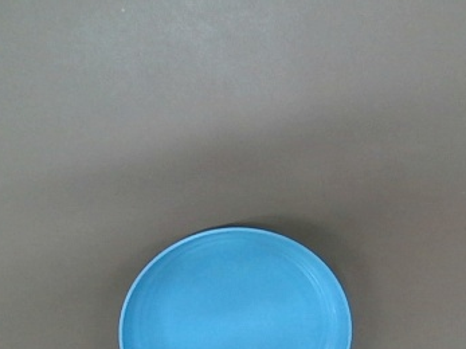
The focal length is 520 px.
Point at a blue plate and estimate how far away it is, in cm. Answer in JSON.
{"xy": [235, 318], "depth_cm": 46.0}
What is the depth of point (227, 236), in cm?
43.3
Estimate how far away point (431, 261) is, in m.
0.462
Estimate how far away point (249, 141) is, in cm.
42.0
